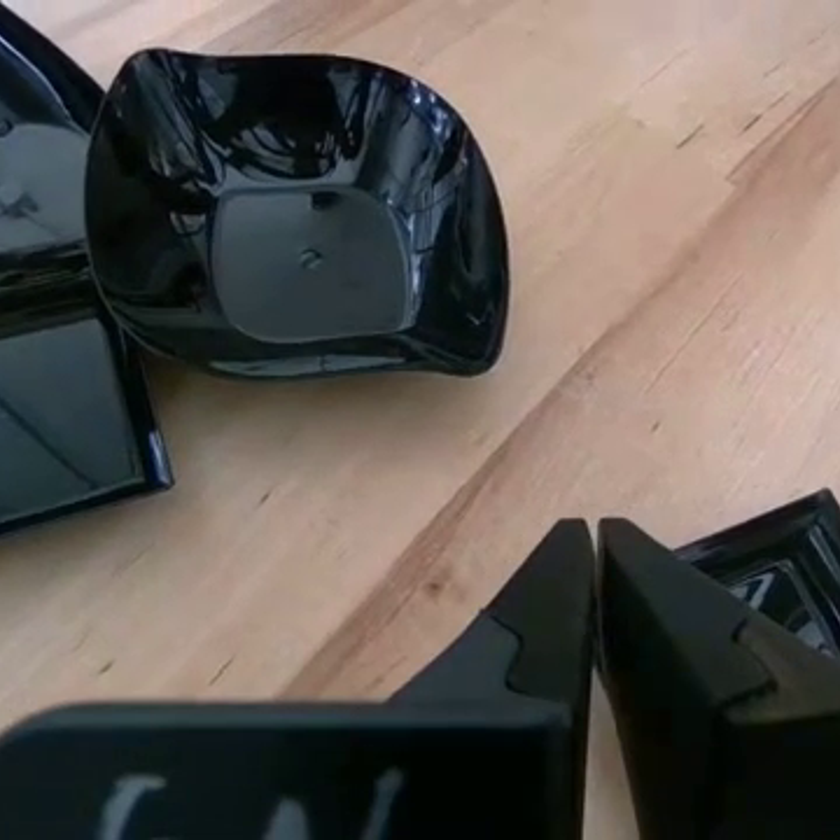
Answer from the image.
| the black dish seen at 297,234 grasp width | 85 millimetres. |
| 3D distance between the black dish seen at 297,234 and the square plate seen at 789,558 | 136 millimetres. |
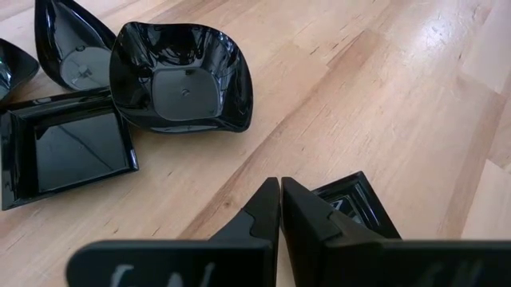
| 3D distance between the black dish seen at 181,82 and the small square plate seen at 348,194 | 136 millimetres. |
